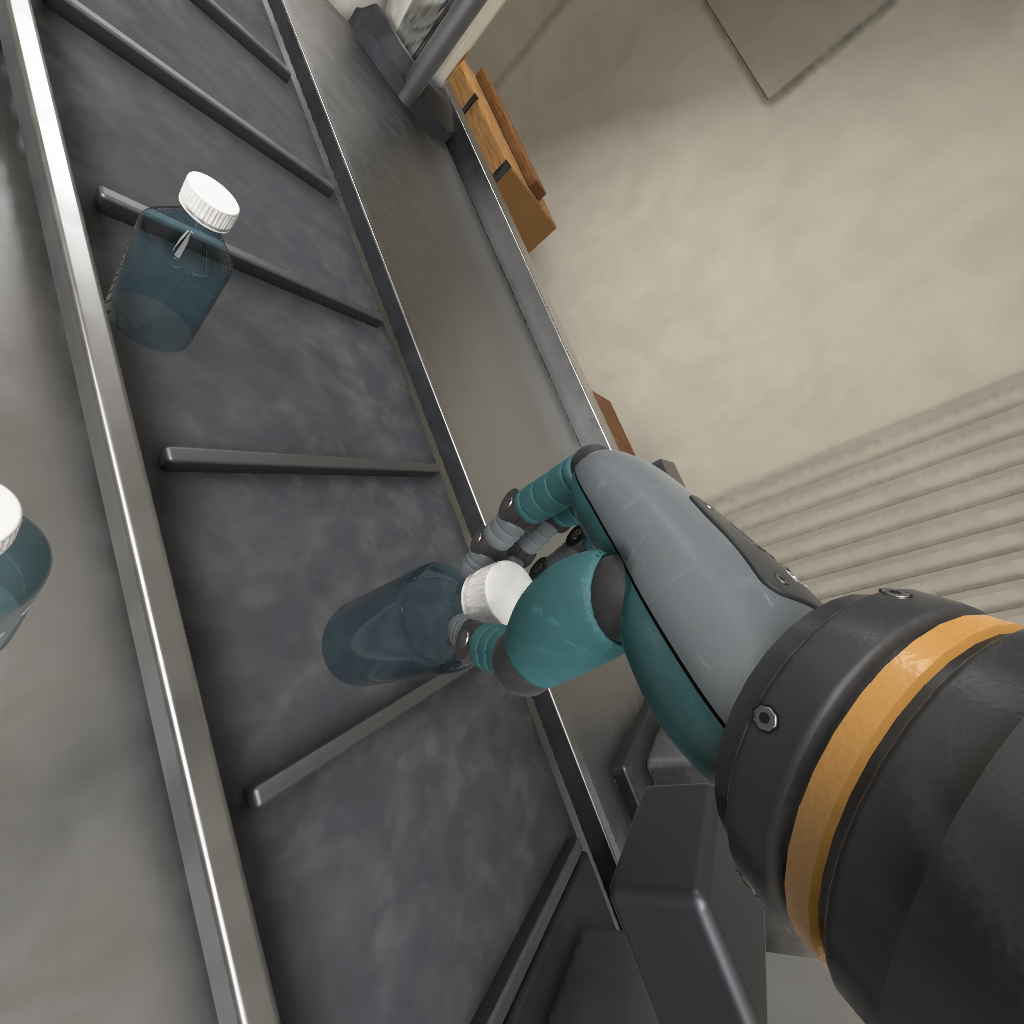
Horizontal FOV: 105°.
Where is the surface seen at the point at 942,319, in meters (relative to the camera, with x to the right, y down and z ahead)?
(2.239, -1.001, 2.046)

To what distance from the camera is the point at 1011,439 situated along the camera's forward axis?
190.9 centimetres

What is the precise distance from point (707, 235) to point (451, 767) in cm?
328.2

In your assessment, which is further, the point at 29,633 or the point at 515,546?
the point at 29,633

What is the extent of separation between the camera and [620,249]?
286.2 centimetres

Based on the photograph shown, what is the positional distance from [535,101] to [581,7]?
23.79 inches

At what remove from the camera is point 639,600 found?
86mm

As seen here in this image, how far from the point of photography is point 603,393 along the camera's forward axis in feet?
9.808

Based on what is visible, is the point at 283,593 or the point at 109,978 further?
the point at 283,593

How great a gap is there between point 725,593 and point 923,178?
132.95 inches

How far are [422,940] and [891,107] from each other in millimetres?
3720

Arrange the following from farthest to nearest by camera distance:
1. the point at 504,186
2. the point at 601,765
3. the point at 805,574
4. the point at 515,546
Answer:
1. the point at 805,574
2. the point at 504,186
3. the point at 601,765
4. the point at 515,546

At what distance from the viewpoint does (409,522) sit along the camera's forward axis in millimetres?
511

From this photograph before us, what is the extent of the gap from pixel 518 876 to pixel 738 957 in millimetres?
290

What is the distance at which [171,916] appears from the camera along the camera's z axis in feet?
0.783

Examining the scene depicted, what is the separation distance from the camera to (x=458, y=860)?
0.380m

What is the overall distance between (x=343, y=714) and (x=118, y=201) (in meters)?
0.510

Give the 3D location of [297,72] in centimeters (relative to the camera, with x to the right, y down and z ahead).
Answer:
(-39.9, -81.7, 73.1)

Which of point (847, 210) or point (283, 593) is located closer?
point (283, 593)

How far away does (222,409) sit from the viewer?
0.377 metres

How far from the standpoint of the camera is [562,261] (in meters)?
3.095

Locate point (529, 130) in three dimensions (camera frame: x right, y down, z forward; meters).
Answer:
(0.141, -3.078, 3.173)

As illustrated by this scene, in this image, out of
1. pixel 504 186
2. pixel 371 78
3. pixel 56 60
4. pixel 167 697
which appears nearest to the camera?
pixel 167 697
